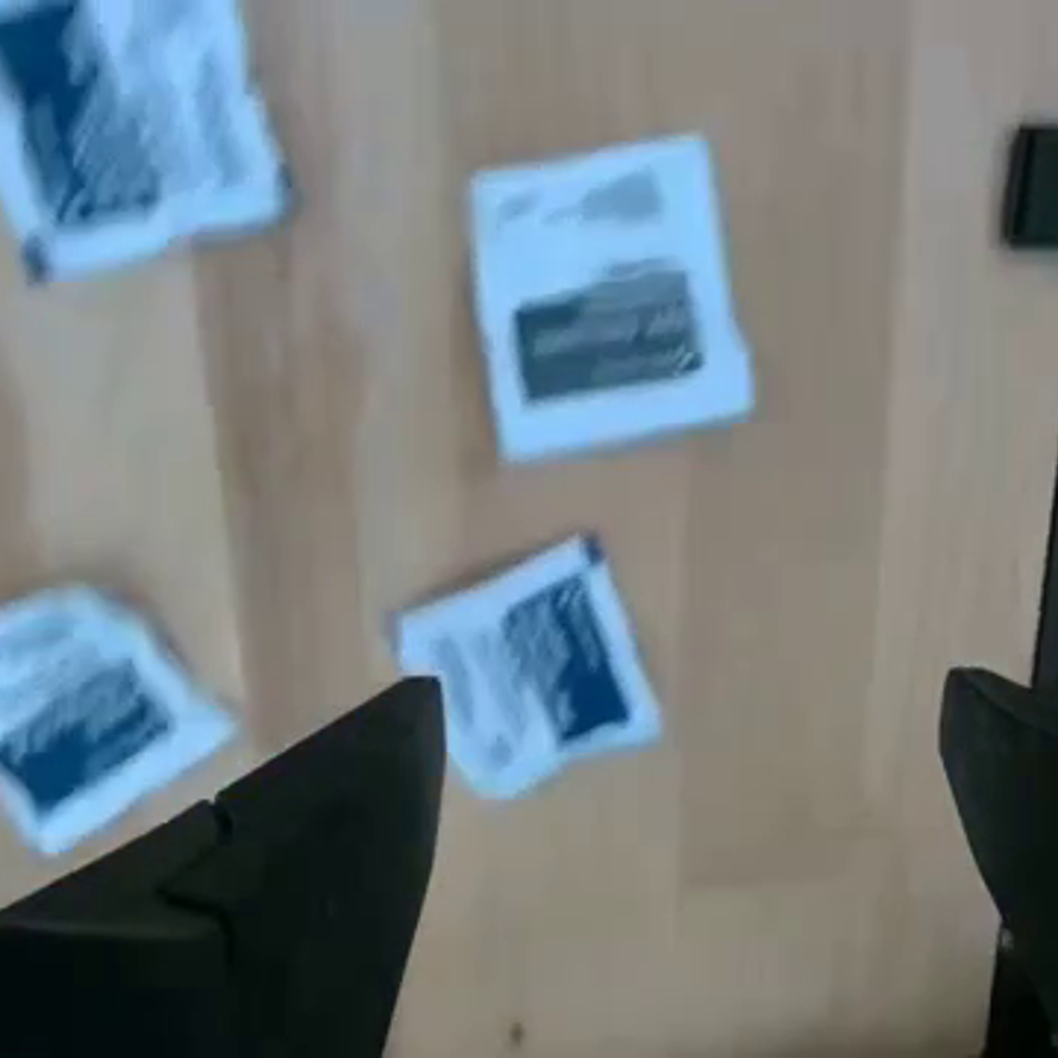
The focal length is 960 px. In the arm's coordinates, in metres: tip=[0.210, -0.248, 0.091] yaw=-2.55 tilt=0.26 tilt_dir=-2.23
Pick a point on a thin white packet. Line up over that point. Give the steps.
Thin white packet: at (521, 642)
Spot straight below the gripper: (540, 516)
Error right in the picture ~ -0.005 m
Error up in the picture ~ -0.027 m
Picture right, in the arm's axes = (cos(yaw), sin(yaw)) = (cos(-2.55), sin(-2.55)) = (-0.830, -0.558)
Picture up, in the arm's axes = (-sin(yaw), cos(yaw)) = (0.558, -0.830)
Move = error right * picture right + error up * picture up = -0.005 * (-0.830, -0.558) + (-0.027) * (0.558, -0.830) = (-0.011, 0.025) m
New position = tip + move = (0.210, -0.248) + (-0.011, 0.025) = (0.199, -0.223) m
Length of the move = sqrt((-0.011)**2 + 0.025**2) = 0.027 m
Lined up before the move (within 0.02 m)? 0.027 >= 0.02, so no
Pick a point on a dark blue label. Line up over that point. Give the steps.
Dark blue label: at (104, 721)
Spot straight below the gripper: (540, 516)
Error right in the picture ~ -0.088 m
Error up in the picture ~ -0.036 m
Picture right, in the arm's axes = (cos(yaw), sin(yaw)) = (cos(-2.55), sin(-2.55)) = (-0.830, -0.558)
Picture up, in the arm's axes = (-sin(yaw), cos(yaw)) = (0.558, -0.830)
Move = error right * picture right + error up * picture up = -0.088 * (-0.830, -0.558) + (-0.036) * (0.558, -0.830) = (0.053, 0.079) m
New position = tip + move = (0.210, -0.248) + (0.053, 0.079) = (0.263, -0.169) m
Length of the move = sqrt(0.053**2 + 0.079**2) = 0.095 m
Lined up before the move (within 0.02 m)? 0.095 >= 0.02, so no
